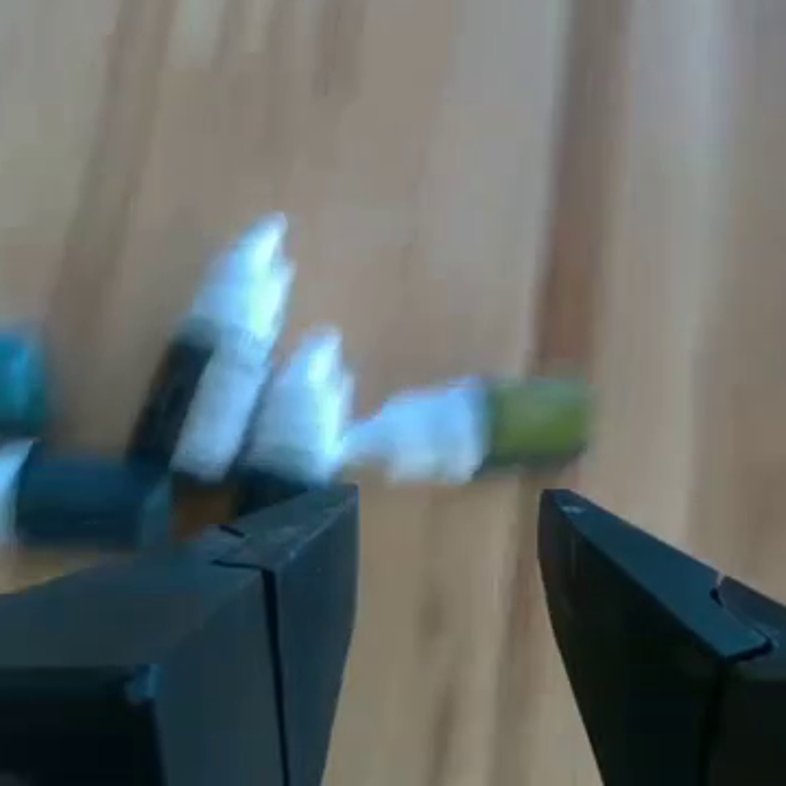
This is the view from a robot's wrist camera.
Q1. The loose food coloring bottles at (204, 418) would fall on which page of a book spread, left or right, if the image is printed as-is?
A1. Left.

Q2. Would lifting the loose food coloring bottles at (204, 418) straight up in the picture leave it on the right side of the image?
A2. No.

